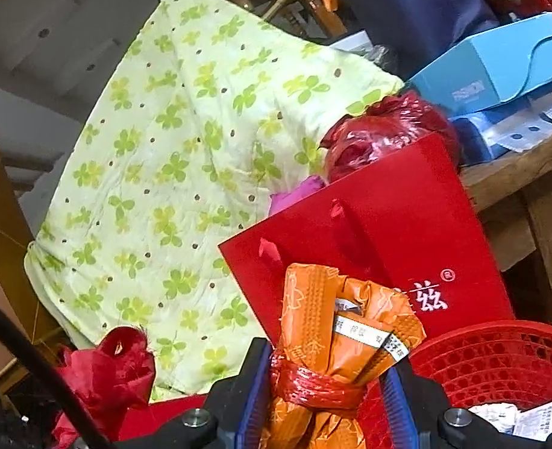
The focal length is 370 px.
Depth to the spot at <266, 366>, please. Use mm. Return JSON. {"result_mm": 101}
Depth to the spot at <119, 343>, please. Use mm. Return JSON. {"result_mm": 202}
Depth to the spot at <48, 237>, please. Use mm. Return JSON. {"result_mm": 1296}
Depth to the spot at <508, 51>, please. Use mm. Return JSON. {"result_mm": 424}
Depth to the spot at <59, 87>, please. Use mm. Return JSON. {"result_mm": 2966}
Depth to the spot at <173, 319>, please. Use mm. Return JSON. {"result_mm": 1200}
